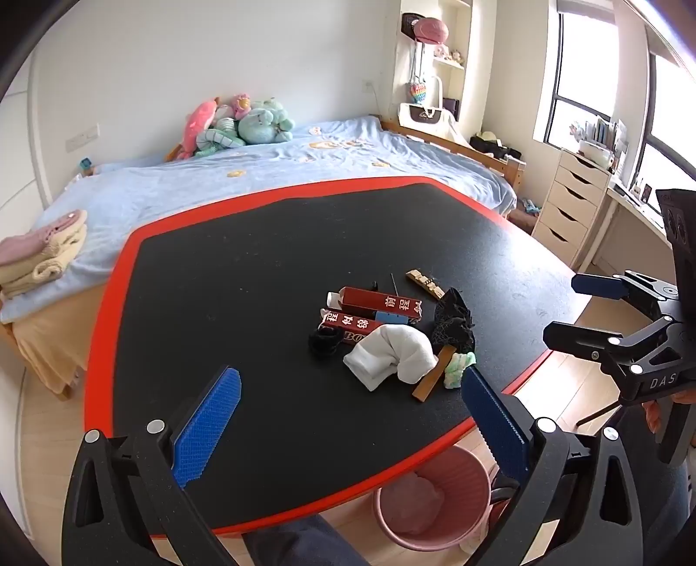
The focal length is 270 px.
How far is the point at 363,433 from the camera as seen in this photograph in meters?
0.182

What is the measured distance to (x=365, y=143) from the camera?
4.009 ft

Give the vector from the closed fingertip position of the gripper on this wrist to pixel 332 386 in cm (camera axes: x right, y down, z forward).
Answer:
(-1.5, 4.0, 8.1)

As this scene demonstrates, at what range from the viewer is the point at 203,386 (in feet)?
0.645

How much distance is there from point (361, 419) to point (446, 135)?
6.527ft

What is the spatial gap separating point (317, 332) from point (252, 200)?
35.4 cm

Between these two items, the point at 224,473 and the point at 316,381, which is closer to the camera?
the point at 224,473

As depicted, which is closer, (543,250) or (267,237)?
(267,237)

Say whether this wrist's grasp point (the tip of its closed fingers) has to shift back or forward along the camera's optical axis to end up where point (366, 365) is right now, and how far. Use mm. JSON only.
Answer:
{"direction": "forward", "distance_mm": 71}

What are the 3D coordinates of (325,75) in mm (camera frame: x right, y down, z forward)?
(-158, -1340, 1227)

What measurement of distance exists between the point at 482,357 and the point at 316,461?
180 mm

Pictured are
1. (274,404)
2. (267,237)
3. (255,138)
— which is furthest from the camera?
(255,138)

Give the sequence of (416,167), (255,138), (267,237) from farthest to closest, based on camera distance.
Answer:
1. (255,138)
2. (416,167)
3. (267,237)

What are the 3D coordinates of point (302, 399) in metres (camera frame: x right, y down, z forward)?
(-0.039, 0.083, 0.200)

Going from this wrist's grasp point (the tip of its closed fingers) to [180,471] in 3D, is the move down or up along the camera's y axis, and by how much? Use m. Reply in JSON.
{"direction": "down", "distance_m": 0.017}

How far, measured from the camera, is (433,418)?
19.2 centimetres

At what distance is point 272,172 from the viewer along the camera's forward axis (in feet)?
2.587

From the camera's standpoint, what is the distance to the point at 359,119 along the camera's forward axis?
1.446m

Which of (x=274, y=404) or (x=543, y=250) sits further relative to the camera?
(x=543, y=250)

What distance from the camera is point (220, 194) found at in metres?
0.645

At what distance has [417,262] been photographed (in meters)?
0.346

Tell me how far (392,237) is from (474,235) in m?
0.154

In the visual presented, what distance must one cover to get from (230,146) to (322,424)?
1.325 metres

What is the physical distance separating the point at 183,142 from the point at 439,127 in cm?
161.7

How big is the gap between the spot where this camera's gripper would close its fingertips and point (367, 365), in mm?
75

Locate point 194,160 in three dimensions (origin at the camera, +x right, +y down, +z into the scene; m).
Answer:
(-0.725, -0.624, 0.965)

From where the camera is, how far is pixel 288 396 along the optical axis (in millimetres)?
200
